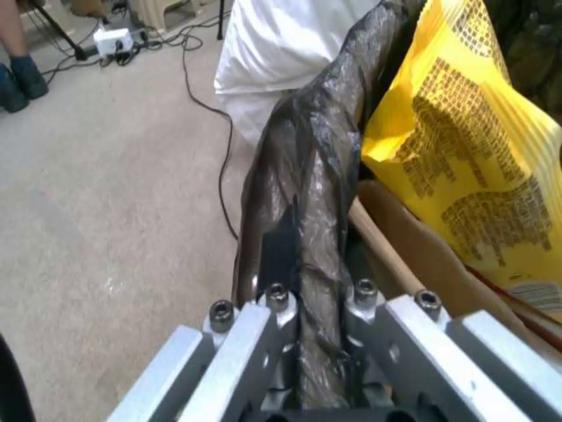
Is distance camera to the spot at pixel (111, 378) smaller than 0.26 m? (Y/N) N
How far does the camera sit from the spot at pixel (60, 134)? Give it in m. Tell me briefly. Approximately 1.083 m.
which is deeper the spot at pixel (140, 306) or the spot at pixel (95, 231)
Tell me briefly. The spot at pixel (95, 231) is further.
how much farther is the spot at pixel (144, 20) compared to the spot at pixel (86, 394)
Give it in m. Tell me briefly. By about 1.085 m.
